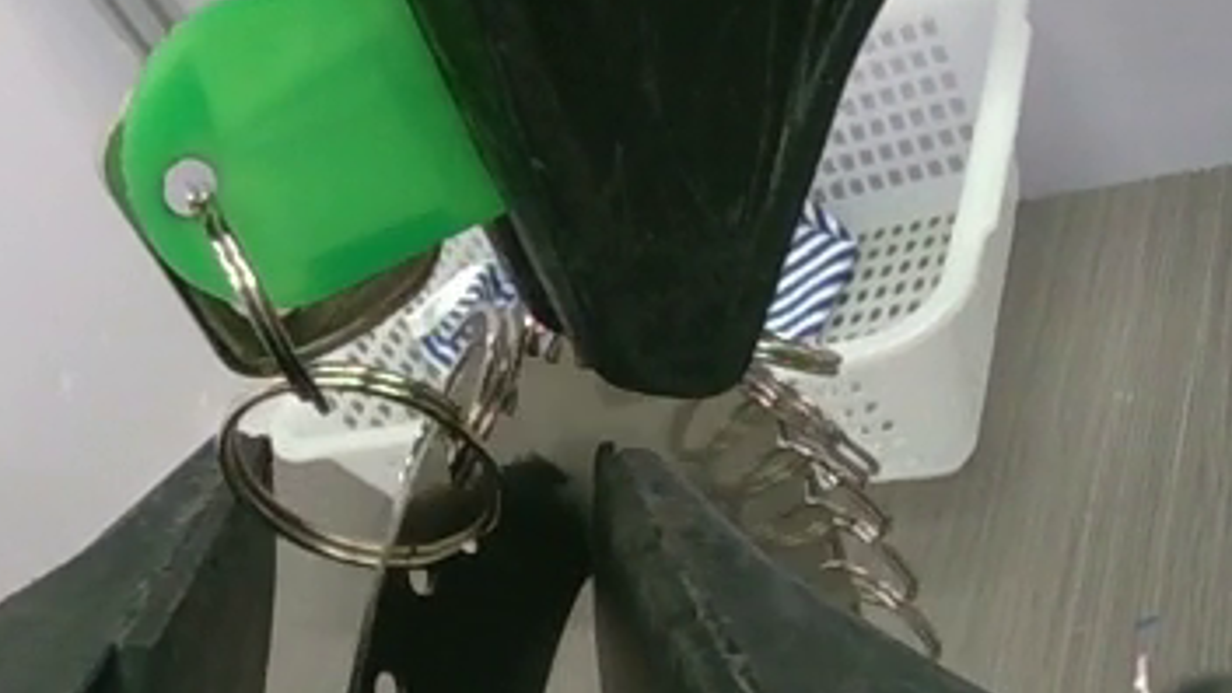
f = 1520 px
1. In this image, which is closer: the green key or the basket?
the green key
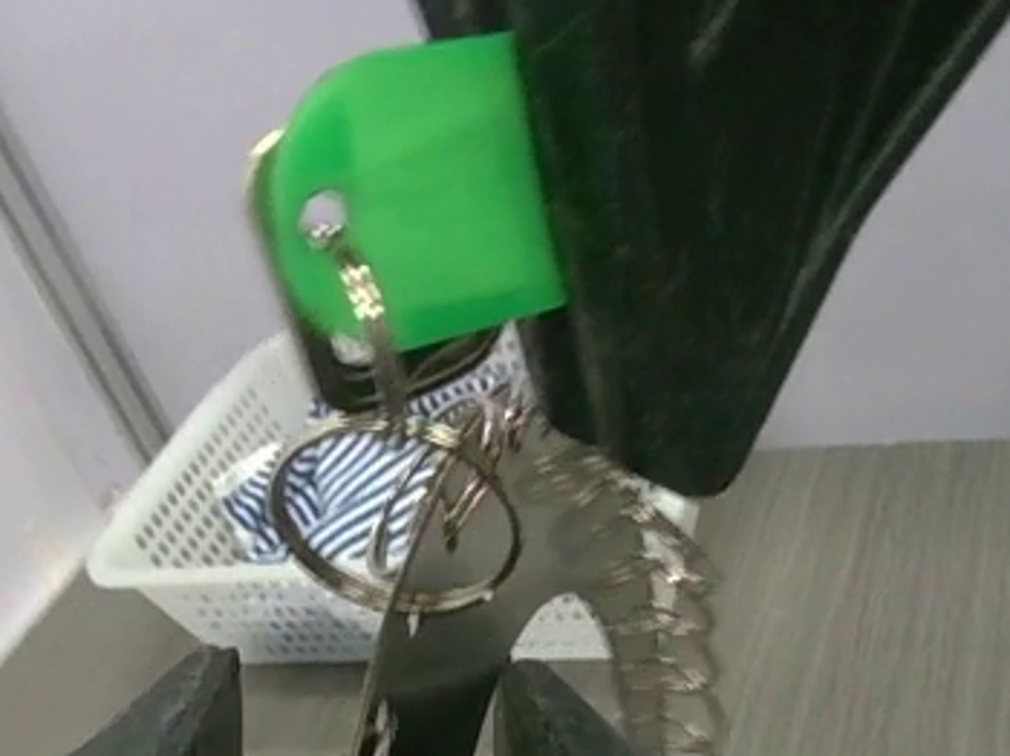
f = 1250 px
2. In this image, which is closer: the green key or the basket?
the green key
